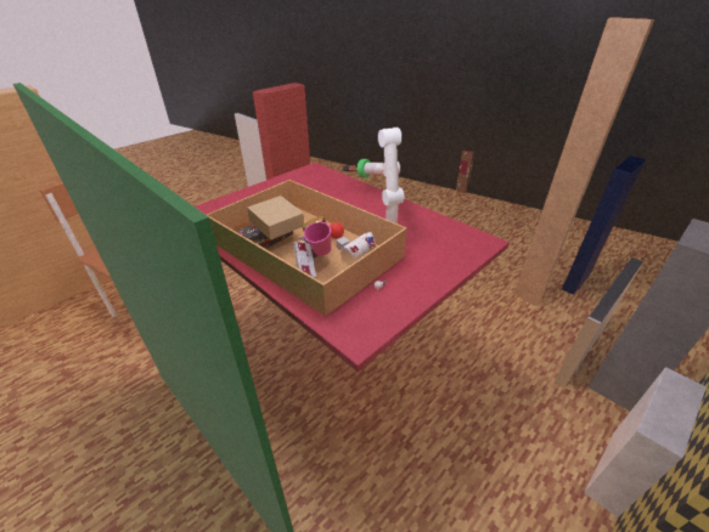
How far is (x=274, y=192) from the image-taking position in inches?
61.36

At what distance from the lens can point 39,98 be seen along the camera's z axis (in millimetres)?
961

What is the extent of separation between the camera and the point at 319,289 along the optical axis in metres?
1.072

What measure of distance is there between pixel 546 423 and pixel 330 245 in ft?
4.418

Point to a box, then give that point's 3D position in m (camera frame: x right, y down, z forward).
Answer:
(304, 258), at (-0.162, -0.026, 1.222)

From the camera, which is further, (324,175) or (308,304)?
(324,175)

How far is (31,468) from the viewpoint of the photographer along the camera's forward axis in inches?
62.14

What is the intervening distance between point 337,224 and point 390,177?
0.870 feet

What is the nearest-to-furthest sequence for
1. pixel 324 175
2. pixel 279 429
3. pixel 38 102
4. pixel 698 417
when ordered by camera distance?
pixel 38 102 → pixel 698 417 → pixel 279 429 → pixel 324 175

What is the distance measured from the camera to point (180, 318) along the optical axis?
0.818 meters

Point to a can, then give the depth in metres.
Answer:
(355, 249), 1.287 metres

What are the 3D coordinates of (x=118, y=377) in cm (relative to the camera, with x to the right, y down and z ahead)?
(-123.2, 57.9, 195.1)

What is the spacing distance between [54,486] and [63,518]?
0.159m

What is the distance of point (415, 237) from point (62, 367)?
1.986m

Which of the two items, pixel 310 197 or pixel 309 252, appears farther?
pixel 310 197

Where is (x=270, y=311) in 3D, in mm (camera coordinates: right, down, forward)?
(-523, 282, 2343)

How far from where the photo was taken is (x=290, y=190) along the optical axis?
5.316ft

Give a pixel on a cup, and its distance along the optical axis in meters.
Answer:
[319,233], 1.273 meters

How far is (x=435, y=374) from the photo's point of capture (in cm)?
196.7

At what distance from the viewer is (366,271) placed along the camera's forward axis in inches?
47.08
